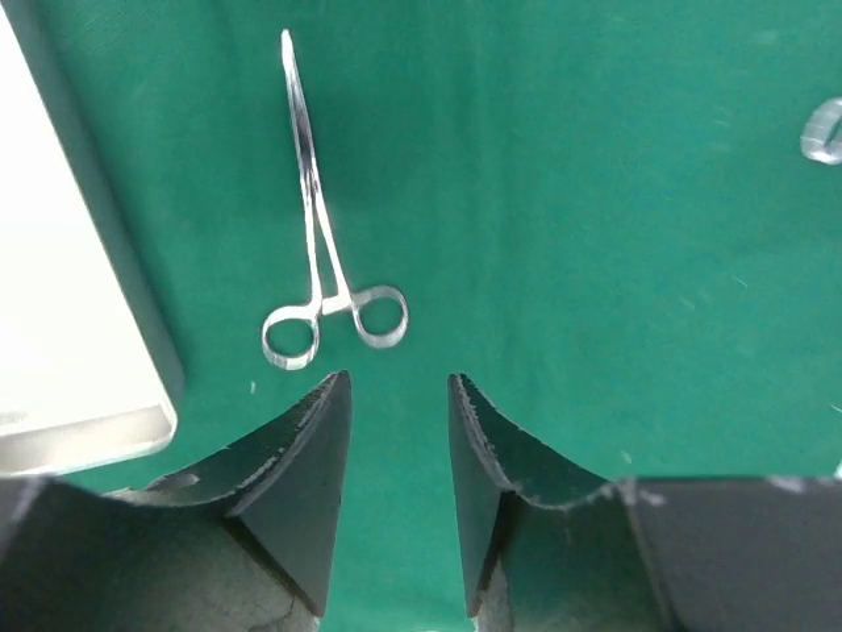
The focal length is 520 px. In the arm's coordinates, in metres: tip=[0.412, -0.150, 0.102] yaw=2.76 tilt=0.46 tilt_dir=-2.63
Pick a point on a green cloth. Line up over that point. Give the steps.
Green cloth: at (588, 200)
Where the gripper would land: (352, 270)
Offset right in the picture ≈ 0.107 m
Offset up in the picture ≈ 0.020 m
Picture right, in the arm's axes = (cos(yaw), sin(yaw)) = (cos(2.76), sin(2.76)) = (-0.928, 0.372)
Picture up, in the arm's axes = (-sin(yaw), cos(yaw)) = (-0.372, -0.928)
Move = offset right × picture right + offset up × picture up = 0.107 × (-0.928, 0.372) + 0.020 × (-0.372, -0.928) = (-0.107, 0.021) m
Goal = tip + move = (0.412, -0.150) + (-0.107, 0.021) = (0.305, -0.129) m
Distance to move = √((-0.107)² + 0.021²) = 0.109 m
Lined up before moving (within 0.02 m)? 0.109 ≥ 0.02, so no
